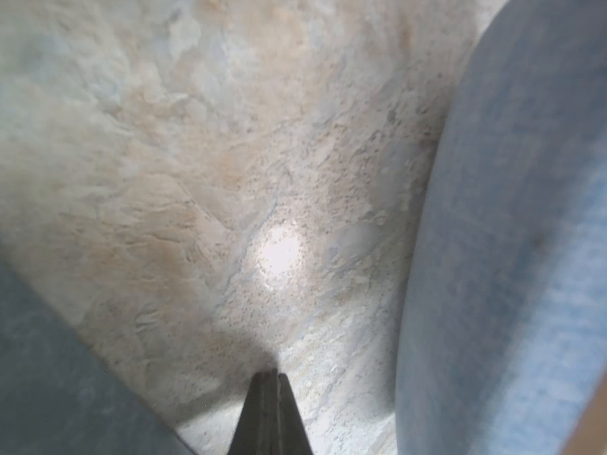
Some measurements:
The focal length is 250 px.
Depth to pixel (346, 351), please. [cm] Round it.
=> 10 centimeters
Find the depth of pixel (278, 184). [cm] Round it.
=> 7 centimeters
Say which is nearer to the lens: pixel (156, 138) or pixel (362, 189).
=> pixel (156, 138)
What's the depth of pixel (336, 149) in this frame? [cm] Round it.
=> 7 centimeters
